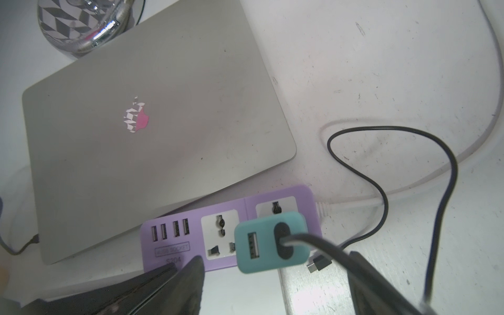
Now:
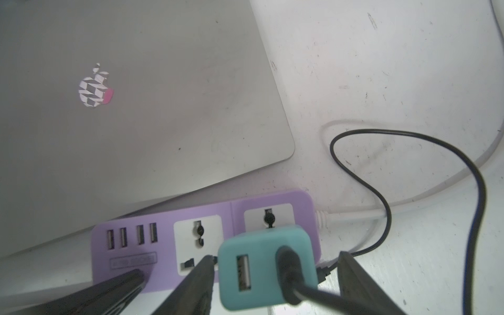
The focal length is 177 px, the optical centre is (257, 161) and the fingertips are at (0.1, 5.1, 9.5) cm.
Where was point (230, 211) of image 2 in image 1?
[244, 206]
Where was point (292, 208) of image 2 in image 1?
[295, 199]
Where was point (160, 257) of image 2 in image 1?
[192, 246]
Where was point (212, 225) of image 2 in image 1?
[231, 217]
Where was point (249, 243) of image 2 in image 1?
[256, 223]
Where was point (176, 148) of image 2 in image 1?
[199, 158]
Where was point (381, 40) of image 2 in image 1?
[370, 45]
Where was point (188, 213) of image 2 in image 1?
[212, 209]
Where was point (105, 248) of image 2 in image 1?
[151, 240]
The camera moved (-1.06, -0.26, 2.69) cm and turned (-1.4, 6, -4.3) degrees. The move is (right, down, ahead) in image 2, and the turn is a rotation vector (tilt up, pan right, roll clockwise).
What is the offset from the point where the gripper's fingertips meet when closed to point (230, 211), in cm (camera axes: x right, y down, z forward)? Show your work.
Match in image 1: (244, 206)
Lens distortion: small, but non-square pixels can throw off triangulation
Depth by eye ≈ 12.7 cm
Right of the camera ≈ -1.9 cm
Down from the camera ≈ 3.4 cm
Offset = (right, down, depth) - fingertips = (-1.9, 3.4, 12.7) - (0.1, 5.1, 9.5) = (-2.0, -1.7, 3.2) cm
Between the fingers? no
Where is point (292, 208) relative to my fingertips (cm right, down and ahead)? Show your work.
Match in image 1: (295, 199)
Lens distortion: small
With the camera's turn undone = (295, 199) rotated by (1.4, -6, 4.3) degrees = (273, 196)
Disparity in x = 273 - 292 = -19 px
Pixels from centre = 273 - 257 = 16 px
Depth = (focal length × move right - pixels from centre × move ahead) / disparity = (177 × (-1.06) - 16 × 2.69) / (-19) = (-187.62 - 43.04) / (-19) = -230.66 / (-19) = 12.1 cm
Right of the camera ≈ 2.4 cm
Down from the camera ≈ 3.0 cm
Offset = (right, down, depth) - fingertips = (2.4, 3.0, 12.1) - (0.1, 5.1, 9.5) = (2.3, -2.1, 2.6) cm
Between the fingers? no
